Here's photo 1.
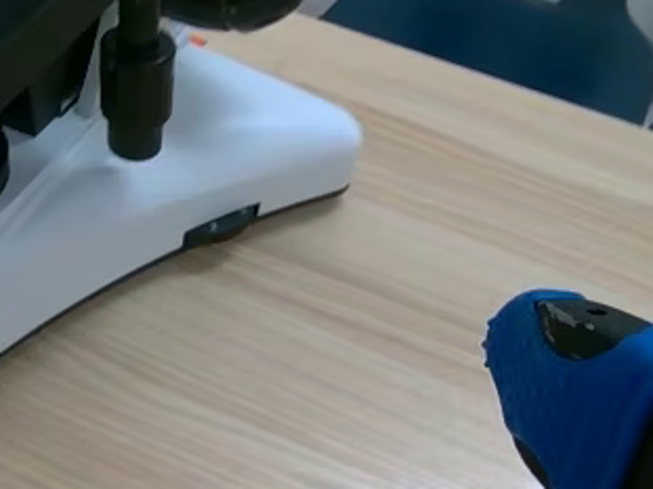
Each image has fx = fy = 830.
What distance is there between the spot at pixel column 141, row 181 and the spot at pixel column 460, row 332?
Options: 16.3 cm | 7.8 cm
16.3 cm
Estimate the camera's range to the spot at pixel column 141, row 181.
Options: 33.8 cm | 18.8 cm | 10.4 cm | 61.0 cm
33.8 cm
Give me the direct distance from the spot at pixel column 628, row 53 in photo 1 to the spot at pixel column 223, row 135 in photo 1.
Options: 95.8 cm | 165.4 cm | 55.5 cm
95.8 cm
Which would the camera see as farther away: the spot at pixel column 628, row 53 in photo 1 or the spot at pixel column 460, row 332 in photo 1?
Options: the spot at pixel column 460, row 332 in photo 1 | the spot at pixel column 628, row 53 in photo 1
the spot at pixel column 628, row 53 in photo 1
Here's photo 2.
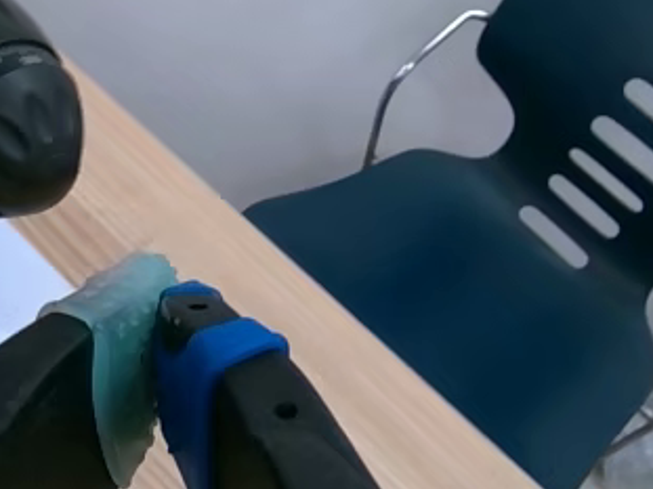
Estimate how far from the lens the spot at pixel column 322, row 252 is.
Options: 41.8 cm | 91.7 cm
91.7 cm
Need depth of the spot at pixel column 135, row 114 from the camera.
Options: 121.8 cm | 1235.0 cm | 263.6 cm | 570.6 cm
121.8 cm
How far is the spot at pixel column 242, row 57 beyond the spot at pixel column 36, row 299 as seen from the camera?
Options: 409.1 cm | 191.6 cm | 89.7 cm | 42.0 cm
89.7 cm
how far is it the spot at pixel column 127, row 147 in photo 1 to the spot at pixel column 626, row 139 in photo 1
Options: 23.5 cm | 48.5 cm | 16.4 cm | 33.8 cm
33.8 cm
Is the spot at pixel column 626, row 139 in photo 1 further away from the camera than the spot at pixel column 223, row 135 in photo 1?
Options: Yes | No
Yes
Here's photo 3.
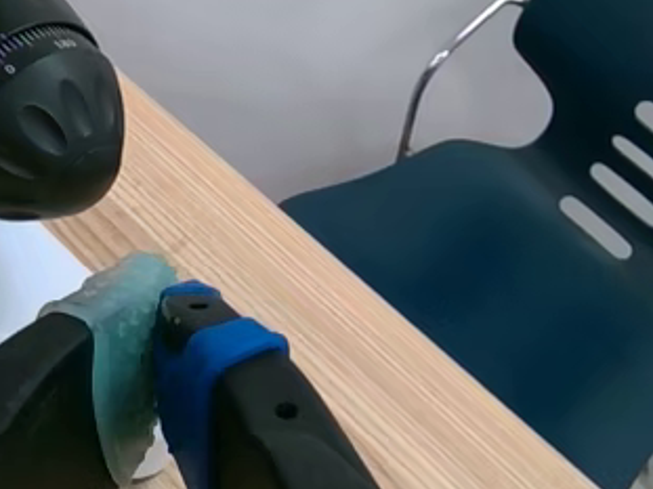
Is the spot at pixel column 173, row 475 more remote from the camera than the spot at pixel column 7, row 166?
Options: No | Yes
Yes
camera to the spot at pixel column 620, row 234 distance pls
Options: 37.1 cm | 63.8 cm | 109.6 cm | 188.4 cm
109.6 cm
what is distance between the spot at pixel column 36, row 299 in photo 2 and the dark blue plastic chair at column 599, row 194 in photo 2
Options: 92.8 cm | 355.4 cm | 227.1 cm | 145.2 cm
92.8 cm
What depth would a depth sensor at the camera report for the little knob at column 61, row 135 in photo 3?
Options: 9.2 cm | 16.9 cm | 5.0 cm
16.9 cm
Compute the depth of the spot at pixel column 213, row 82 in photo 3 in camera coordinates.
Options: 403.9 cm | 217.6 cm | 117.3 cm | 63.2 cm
117.3 cm
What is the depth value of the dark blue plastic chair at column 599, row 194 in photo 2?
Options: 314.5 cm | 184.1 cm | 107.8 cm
107.8 cm
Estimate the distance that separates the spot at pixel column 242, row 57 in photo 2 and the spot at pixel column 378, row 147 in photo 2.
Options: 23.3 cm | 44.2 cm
23.3 cm
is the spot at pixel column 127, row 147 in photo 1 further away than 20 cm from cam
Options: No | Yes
Yes
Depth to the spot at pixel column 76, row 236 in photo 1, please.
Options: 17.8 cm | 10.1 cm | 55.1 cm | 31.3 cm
31.3 cm
